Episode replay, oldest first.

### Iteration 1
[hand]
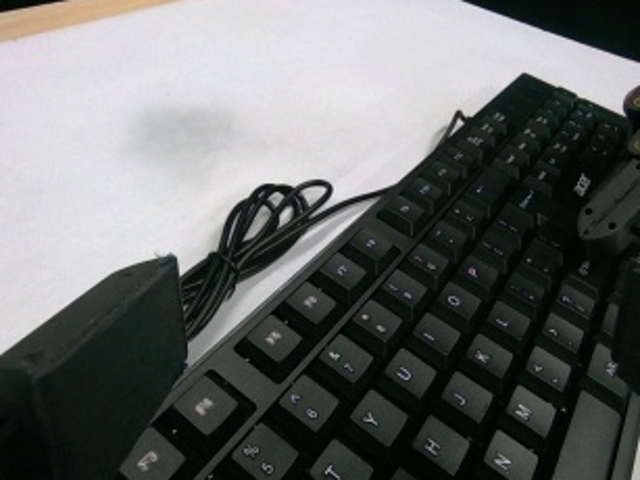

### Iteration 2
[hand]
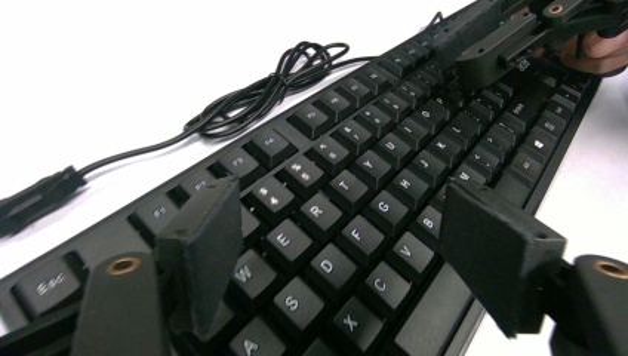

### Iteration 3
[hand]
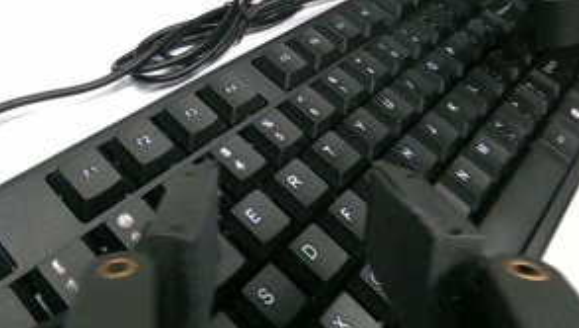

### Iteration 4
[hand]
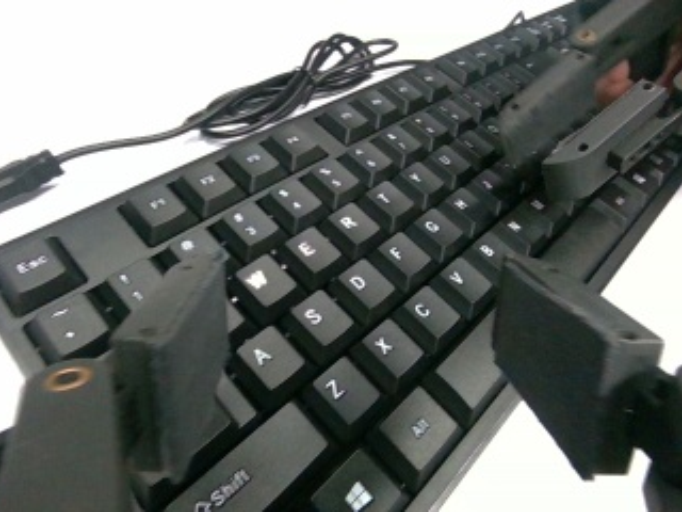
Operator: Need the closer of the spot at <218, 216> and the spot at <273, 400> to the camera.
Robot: spot at <273, 400>
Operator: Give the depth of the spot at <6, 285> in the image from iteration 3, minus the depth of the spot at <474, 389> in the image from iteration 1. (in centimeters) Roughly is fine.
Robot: -5
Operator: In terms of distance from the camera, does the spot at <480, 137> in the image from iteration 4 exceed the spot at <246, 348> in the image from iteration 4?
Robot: Yes
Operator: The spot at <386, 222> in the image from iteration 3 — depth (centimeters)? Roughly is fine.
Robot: 9
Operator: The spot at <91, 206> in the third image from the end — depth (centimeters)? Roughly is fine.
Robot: 14
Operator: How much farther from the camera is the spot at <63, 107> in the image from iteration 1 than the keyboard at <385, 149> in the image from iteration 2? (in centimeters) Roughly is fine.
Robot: 11
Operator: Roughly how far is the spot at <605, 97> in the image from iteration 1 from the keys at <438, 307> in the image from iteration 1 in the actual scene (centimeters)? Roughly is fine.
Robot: 29
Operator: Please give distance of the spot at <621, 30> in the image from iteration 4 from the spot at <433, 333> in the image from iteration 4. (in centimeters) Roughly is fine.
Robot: 13
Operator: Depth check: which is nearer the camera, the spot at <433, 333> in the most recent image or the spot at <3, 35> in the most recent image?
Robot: spot at <433, 333> in the most recent image
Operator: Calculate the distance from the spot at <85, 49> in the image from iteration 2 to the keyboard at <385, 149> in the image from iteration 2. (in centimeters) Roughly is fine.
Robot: 20
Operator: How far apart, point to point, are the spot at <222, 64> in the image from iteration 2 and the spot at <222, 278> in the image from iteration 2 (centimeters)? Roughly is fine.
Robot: 18
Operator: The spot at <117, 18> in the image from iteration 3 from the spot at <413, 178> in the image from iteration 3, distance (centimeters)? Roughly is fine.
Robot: 16
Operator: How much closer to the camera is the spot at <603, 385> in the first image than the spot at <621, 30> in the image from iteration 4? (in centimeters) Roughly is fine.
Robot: 2
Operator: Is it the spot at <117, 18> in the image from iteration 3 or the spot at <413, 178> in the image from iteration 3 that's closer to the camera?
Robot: spot at <413, 178> in the image from iteration 3
